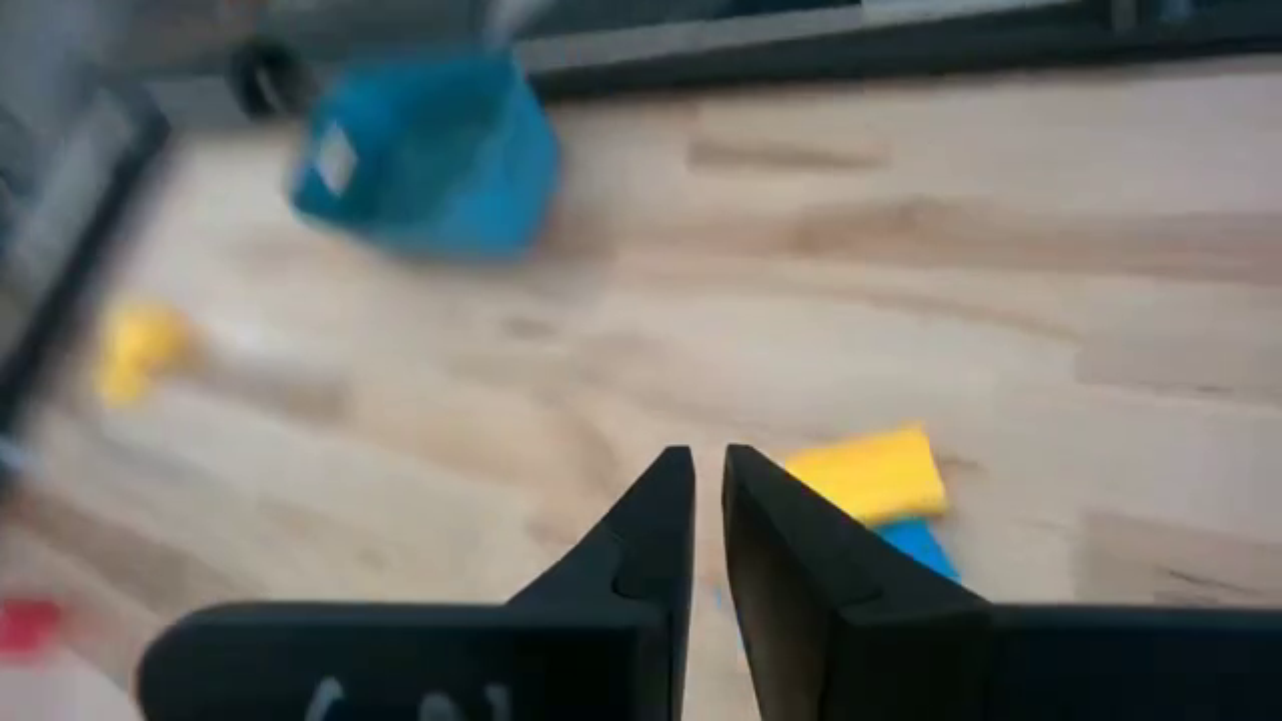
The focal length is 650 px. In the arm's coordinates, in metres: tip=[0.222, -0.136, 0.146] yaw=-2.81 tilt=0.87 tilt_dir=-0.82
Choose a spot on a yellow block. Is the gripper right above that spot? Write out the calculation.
Yellow block: pixel (864, 477)
Going straight down, the gripper lands at: (861, 569)
Offset right in the picture ≈ 0.008 m
Offset up in the picture ≈ 0.028 m
Picture right, in the arm's axes = (cos(yaw), sin(yaw)) = (cos(-2.81), sin(-2.81)) = (-0.946, -0.326)
Picture up, in the arm's axes = (-sin(yaw), cos(yaw)) = (0.326, -0.946)
Move = offset right · picture right + offset up · picture up = 0.008 · (-0.946, -0.326) + 0.028 · (0.326, -0.946) = (0.002, -0.029) m
New position = tip + move = (0.222, -0.136) + (0.002, -0.029) = (0.224, -0.165) m
Distance to move = √(0.002² + (-0.029)²) = 0.029 m
Lined up (within 0.02 m)? 0.029 ≥ 0.02, so no
